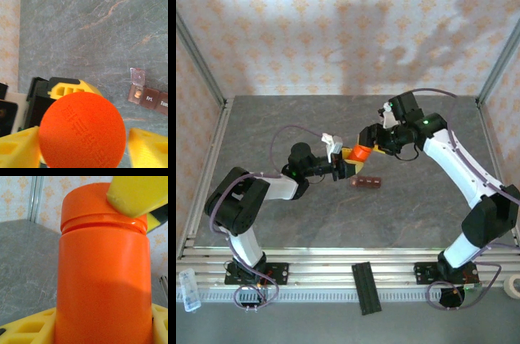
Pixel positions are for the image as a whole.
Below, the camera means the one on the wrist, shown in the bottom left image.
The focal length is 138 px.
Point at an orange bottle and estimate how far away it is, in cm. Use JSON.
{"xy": [103, 281], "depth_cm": 5.7}
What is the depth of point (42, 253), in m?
0.467
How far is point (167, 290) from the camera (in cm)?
57.6
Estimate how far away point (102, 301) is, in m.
0.056
